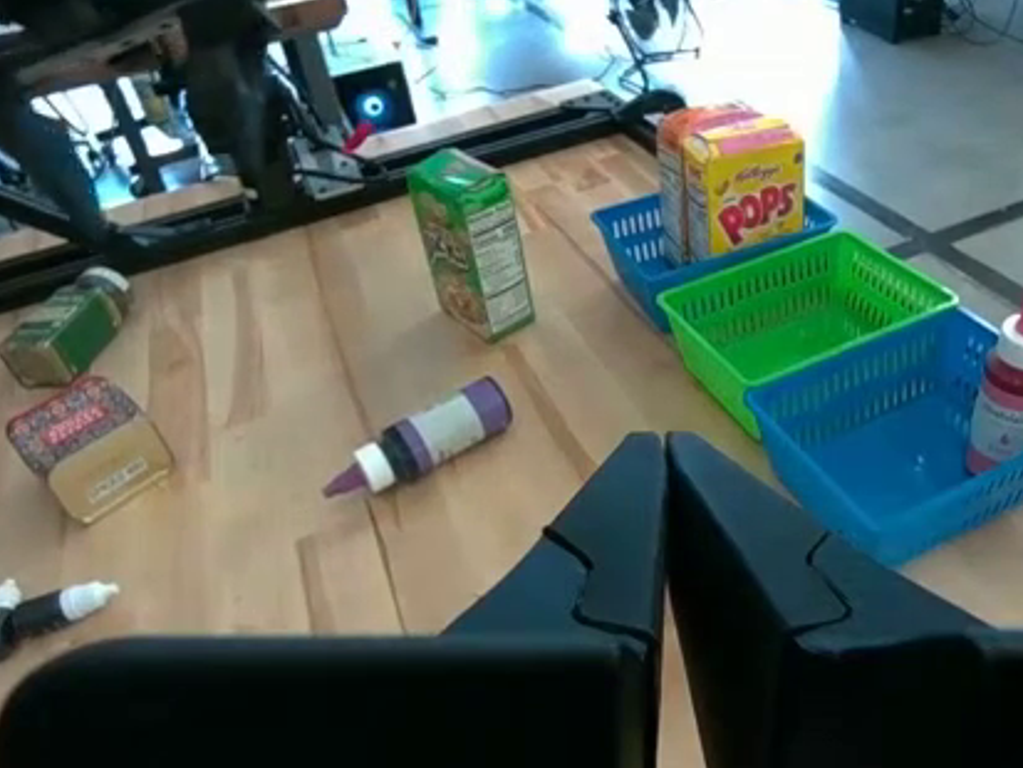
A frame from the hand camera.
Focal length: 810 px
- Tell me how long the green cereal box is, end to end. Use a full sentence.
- The length of the green cereal box is about 139 millimeters.
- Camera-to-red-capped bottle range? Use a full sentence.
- The range from the camera to the red-capped bottle is 390 millimeters.
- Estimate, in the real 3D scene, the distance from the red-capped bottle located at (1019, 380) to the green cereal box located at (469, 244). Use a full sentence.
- Going straight from the red-capped bottle to the green cereal box covers 340 millimeters.
